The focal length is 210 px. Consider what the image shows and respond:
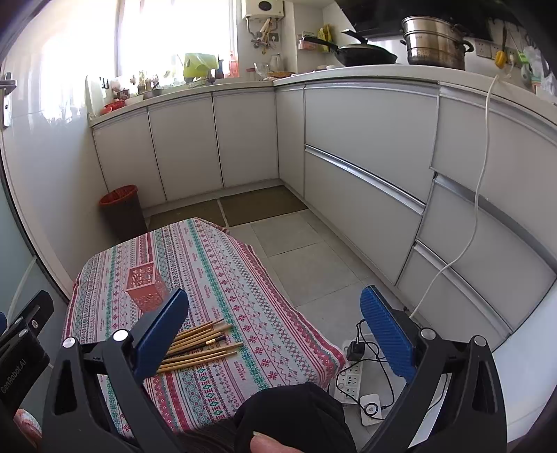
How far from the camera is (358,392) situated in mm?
432

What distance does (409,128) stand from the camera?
0.449m

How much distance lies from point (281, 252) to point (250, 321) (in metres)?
0.594

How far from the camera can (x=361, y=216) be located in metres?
0.786

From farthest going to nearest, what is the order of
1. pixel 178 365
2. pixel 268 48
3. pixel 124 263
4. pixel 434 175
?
pixel 268 48 > pixel 124 263 > pixel 434 175 > pixel 178 365

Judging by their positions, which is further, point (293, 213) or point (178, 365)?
point (293, 213)

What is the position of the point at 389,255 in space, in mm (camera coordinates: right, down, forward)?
(400, 90, 675)

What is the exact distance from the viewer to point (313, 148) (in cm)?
98.7

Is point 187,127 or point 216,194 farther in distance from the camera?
point 216,194

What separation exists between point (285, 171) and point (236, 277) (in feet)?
3.357

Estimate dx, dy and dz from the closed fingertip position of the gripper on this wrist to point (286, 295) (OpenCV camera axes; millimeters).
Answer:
(42, 212, 660)

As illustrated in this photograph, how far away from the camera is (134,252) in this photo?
60.3 cm

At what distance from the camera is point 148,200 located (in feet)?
4.144

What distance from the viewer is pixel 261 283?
500 mm

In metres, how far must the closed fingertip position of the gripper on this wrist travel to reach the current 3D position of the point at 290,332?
0.306

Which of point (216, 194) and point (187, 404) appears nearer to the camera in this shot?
point (187, 404)

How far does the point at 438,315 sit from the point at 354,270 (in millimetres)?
433

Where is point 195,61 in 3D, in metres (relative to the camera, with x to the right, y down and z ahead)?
(-0.556, -1.180, 1.083)

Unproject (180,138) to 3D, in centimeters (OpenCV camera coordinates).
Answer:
(-57.7, -56.1, 113.9)

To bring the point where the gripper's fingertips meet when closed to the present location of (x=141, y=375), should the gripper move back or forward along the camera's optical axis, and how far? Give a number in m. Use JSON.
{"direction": "back", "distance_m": 0.074}

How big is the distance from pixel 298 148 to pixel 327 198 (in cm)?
34.6

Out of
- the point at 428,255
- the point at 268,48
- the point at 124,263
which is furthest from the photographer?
the point at 268,48

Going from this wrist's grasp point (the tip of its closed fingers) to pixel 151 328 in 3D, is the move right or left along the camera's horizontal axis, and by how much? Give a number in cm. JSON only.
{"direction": "left", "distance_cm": 5.3}

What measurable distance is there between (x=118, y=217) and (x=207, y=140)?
0.710 metres

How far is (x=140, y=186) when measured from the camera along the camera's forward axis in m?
1.187

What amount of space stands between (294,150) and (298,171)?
0.130m

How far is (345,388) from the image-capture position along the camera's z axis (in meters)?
0.446
